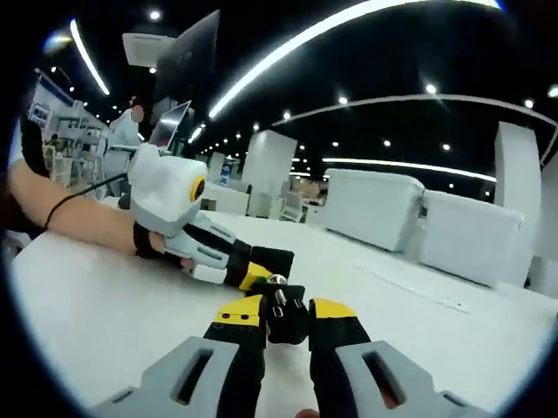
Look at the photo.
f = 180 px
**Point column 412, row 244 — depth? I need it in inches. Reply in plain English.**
The range from the camera to point column 412, row 244 is 26 inches.

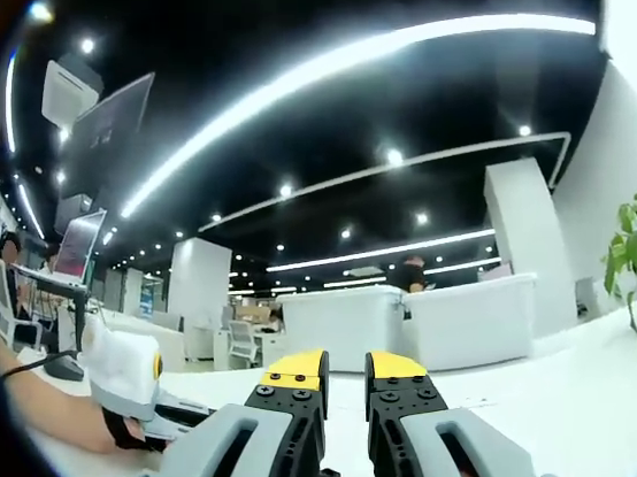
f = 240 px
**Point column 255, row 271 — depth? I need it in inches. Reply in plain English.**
The range from the camera to point column 255, row 271 is 220 inches.

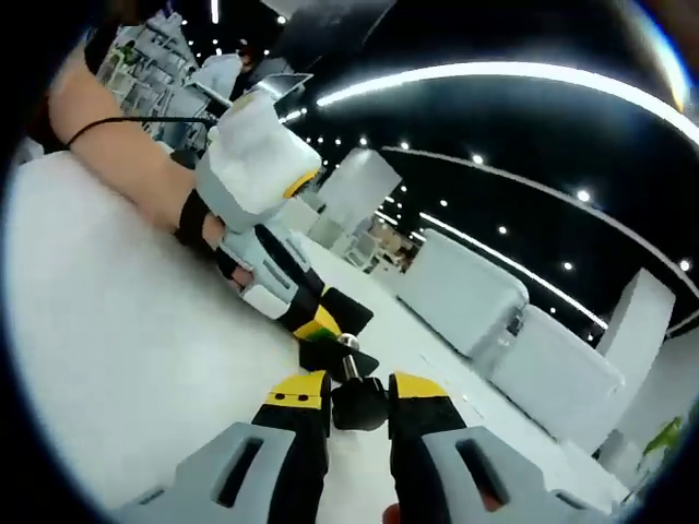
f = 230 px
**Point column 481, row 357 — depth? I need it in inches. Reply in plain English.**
The range from the camera to point column 481, row 357 is 27 inches.

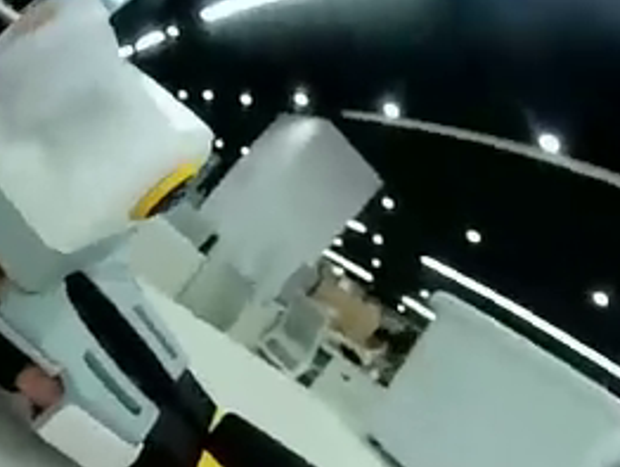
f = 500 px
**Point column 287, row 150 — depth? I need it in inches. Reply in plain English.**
The range from the camera to point column 287, row 150 is 184 inches.

